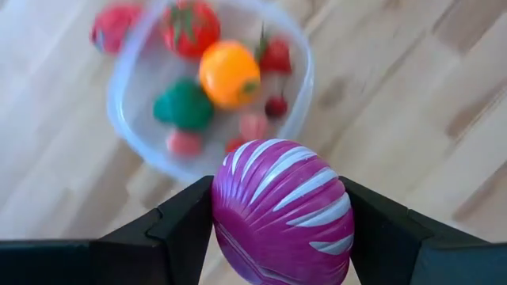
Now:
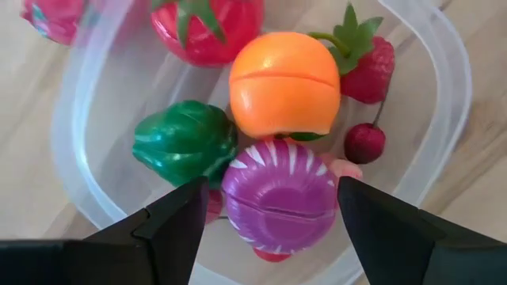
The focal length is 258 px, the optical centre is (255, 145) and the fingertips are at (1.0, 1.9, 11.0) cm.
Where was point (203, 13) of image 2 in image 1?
[188, 30]
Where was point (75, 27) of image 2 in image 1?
[120, 42]
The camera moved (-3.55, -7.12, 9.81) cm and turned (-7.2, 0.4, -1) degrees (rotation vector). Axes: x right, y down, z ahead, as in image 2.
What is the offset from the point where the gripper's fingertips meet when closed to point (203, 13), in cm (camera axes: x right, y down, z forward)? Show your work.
Same point in image 1: (188, 30)
Lens distortion: small
Without the rotation = (188, 30) rotated by (7.2, -0.4, 1) degrees = (184, -13)
Parallax in y = -13 - 13 = -26 px
Pixels from centre = -13 - 145 = -158 px
Depth = (focal length * move down - pixels from centre * move ahead) / parallax = (258 * (-7.12) - (-158) * 9.81) / (-26) = (-1836.96 - (-1549.98)) / (-26) = -286.98 / (-26) = 11.0 cm
Right of the camera = (x - centre x) * depth / focal length = (203 - 255) * 11.0 / 258 = -2.2 cm
Down from the camera = (y - centre y) * depth / focal length = (13 - 145) * 11.0 / 258 = -5.6 cm
From the fingertips = (right, down, depth) - fingertips = (-2.2, -5.6, 11.0) - (1.0, 1.9, 11.0) = (-3.2, -7.5, 0.0) cm
Is that point where the fingertips would close? no
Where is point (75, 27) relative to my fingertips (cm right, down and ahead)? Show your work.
Same point in image 1: (120, 42)
Lens distortion: small
Without the rotation = (120, 42) rotated by (7.2, -0.4, 1) degrees = (111, -1)
Parallax in x = 111 - 75 = 36 px
Pixels from centre = 111 - 255 = -144 px
Depth = (focal length * move right - pixels from centre * move ahead) / parallax = (258 * (-3.55) - (-144) * 9.81) / 36 = (-915.9 - (-1412.64)) / 36 = 496.74 / 36 = 13.8 cm
Right of the camera ~ -9.8 cm
Down from the camera ~ -6.4 cm
From the fingertips = (right, down, depth) - fingertips = (-9.8, -6.4, 13.8) - (1.0, 1.9, 11.0) = (-10.8, -8.3, 2.8) cm
Is that point where the fingertips would close? no
